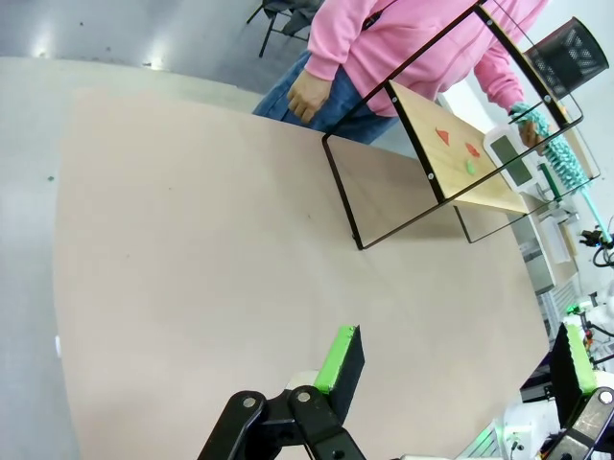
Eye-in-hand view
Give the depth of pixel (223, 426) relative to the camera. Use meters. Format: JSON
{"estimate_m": 0.086}

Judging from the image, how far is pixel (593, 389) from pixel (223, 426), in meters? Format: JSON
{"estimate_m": 0.118}

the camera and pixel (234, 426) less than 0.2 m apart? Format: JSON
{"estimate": true}

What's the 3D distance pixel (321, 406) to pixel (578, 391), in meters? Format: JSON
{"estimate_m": 0.086}

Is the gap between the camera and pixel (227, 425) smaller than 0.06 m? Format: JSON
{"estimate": false}

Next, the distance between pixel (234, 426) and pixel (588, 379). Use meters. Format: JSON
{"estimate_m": 0.116}

